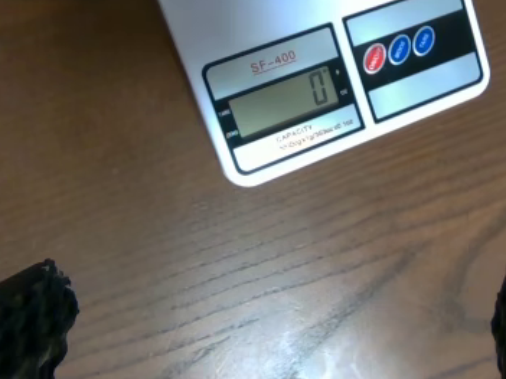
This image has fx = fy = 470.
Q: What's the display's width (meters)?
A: 0.019 m
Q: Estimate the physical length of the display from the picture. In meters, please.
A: 0.050 m
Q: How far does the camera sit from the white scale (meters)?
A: 0.228 m
